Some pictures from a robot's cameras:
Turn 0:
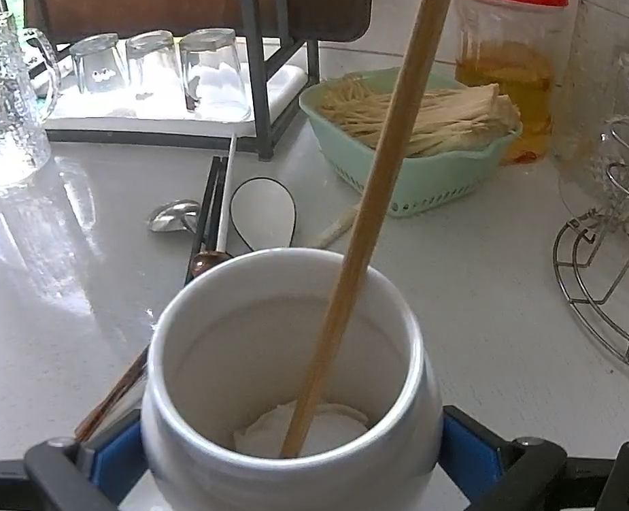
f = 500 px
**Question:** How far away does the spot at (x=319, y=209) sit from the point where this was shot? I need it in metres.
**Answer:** 0.373 m

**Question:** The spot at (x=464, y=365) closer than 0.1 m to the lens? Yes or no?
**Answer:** no

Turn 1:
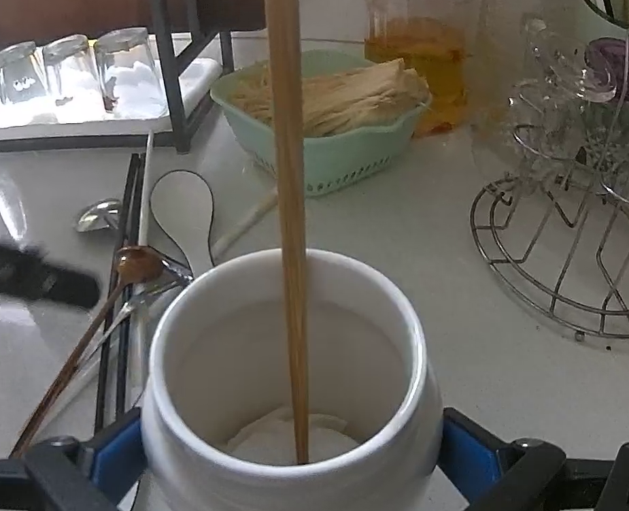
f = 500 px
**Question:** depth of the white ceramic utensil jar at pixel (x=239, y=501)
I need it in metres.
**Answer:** 0.090 m

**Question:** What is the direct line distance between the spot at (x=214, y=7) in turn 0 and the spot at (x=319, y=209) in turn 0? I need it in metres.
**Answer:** 0.241 m

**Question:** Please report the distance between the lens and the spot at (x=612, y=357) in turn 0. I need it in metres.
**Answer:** 0.265 m

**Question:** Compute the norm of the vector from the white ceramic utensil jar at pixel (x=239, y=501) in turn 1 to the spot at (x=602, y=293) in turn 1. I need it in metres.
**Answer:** 0.299 m

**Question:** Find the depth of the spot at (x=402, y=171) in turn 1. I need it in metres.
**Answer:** 0.401 m

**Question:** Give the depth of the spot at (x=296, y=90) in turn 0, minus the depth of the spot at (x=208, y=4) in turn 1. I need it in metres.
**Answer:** 0.077 m

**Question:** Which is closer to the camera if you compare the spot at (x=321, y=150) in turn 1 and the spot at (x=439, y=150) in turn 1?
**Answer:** the spot at (x=321, y=150) in turn 1

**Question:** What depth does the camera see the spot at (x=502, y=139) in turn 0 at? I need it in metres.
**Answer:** 0.328 m

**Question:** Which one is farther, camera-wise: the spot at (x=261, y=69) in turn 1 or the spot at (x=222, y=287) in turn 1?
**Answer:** the spot at (x=261, y=69) in turn 1

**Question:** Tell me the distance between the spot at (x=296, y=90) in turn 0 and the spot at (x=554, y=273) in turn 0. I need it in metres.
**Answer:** 0.309 m

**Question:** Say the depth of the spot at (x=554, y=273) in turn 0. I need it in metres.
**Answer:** 0.319 m

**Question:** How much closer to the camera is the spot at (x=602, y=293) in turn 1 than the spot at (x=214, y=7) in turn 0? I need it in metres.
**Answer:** 0.141 m

